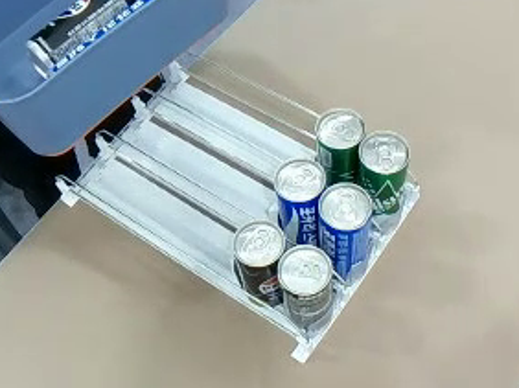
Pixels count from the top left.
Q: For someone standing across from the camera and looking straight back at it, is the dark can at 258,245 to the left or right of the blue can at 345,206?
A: right
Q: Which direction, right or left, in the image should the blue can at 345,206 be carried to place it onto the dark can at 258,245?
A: left
